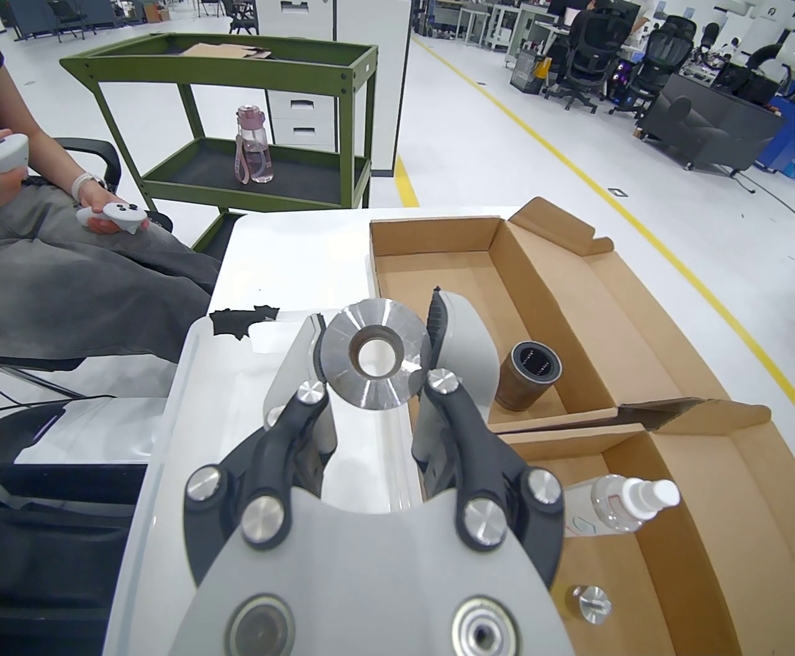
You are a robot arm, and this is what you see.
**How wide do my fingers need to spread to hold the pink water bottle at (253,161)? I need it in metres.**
0.095 metres

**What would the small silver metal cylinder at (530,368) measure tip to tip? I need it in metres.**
0.084 metres

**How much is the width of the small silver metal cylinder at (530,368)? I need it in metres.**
0.050 metres

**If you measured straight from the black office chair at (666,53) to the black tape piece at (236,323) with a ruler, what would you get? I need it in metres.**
4.550 metres

